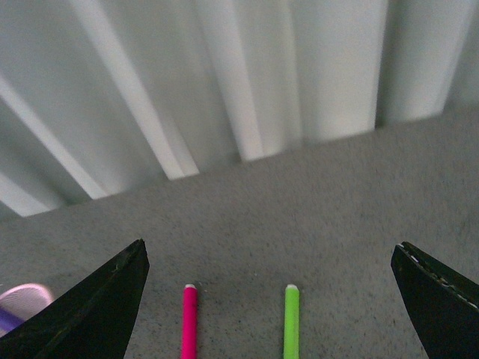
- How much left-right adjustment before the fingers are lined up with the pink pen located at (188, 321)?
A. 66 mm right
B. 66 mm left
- B
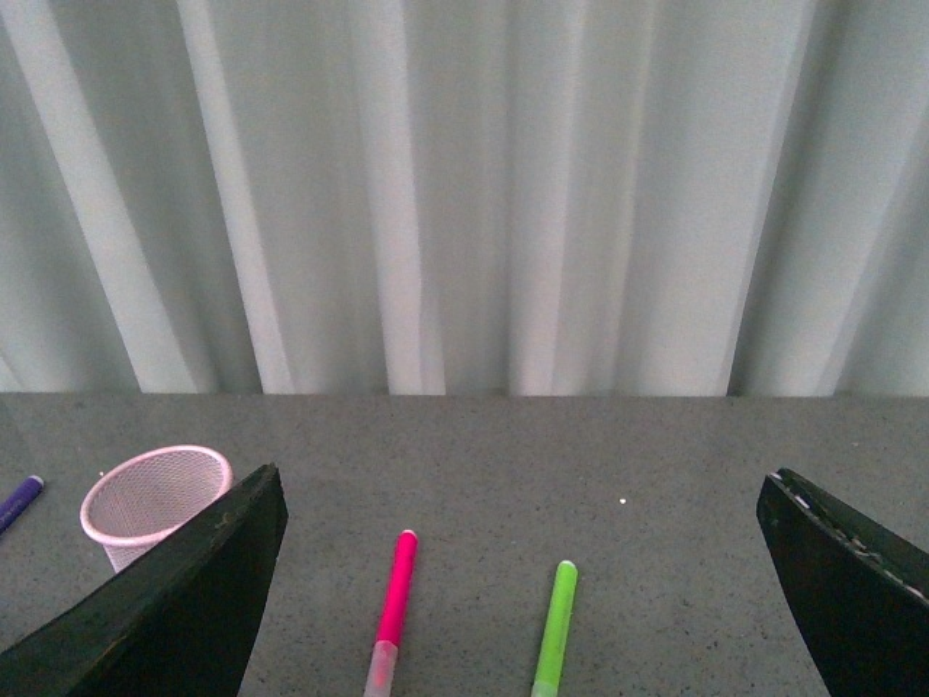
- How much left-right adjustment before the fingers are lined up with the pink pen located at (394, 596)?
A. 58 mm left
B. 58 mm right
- A
